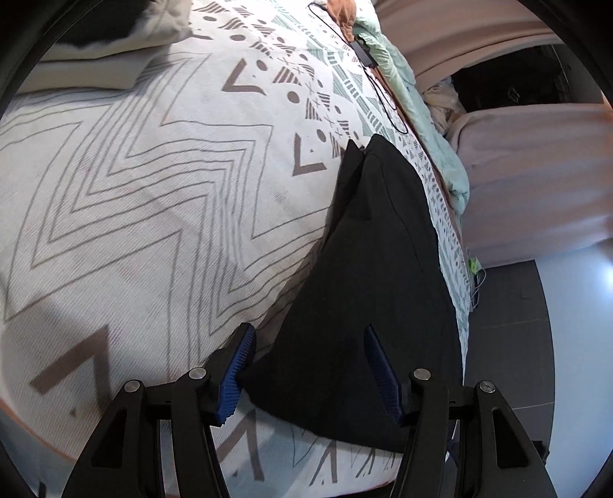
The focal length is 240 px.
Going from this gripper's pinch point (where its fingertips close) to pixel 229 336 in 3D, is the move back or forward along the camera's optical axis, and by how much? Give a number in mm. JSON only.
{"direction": "back", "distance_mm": 32}

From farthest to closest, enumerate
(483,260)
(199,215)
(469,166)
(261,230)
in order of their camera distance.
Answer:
1. (483,260)
2. (469,166)
3. (261,230)
4. (199,215)

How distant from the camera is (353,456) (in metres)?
0.148

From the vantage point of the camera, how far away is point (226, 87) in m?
0.117

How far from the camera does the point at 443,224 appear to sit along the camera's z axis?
702 millimetres

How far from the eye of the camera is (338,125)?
0.248m

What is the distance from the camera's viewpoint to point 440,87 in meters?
0.968

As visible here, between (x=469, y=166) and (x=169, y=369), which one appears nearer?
(x=169, y=369)

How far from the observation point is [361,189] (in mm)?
198

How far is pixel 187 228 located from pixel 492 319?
214.4cm

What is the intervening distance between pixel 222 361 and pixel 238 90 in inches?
6.43

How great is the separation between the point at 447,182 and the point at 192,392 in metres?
1.221

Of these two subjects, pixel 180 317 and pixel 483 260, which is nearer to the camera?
pixel 180 317

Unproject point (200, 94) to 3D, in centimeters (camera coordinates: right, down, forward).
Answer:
(-6.3, -10.1, 10.2)

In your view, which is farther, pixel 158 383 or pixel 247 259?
pixel 247 259

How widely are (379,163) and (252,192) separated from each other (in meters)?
0.181

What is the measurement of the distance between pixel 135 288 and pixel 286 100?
0.594ft

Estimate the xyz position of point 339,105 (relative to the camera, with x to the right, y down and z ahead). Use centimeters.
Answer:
(4.4, -22.2, 27.2)

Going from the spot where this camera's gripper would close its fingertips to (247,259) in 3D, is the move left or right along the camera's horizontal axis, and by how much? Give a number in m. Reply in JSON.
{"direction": "left", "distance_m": 0.030}

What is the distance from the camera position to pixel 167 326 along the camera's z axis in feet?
0.256

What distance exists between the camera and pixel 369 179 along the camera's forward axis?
210 millimetres

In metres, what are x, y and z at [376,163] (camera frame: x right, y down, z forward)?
(0.076, -0.114, 0.238)

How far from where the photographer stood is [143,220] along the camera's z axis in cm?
7.7

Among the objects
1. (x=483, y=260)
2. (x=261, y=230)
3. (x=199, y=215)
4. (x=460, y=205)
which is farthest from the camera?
(x=483, y=260)

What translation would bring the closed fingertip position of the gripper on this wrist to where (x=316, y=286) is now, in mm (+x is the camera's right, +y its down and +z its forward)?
(5, -24, 2)

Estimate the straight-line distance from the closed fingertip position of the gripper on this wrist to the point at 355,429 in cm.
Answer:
8.5
